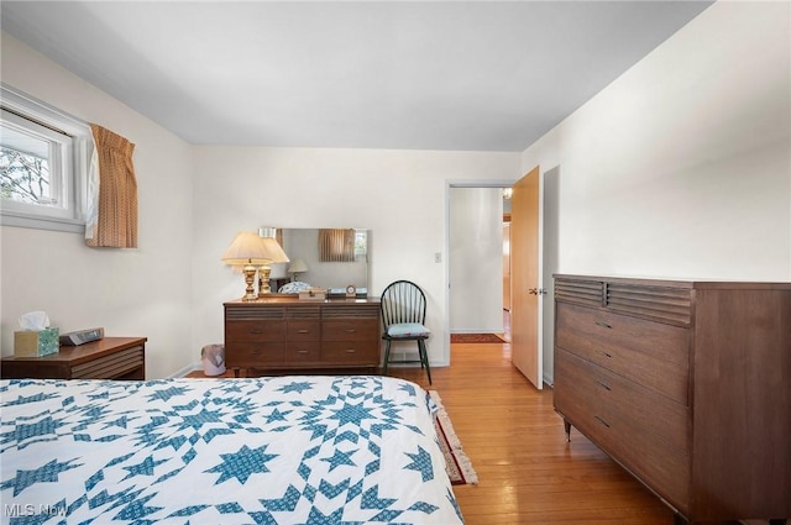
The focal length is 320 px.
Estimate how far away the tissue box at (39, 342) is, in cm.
176.1
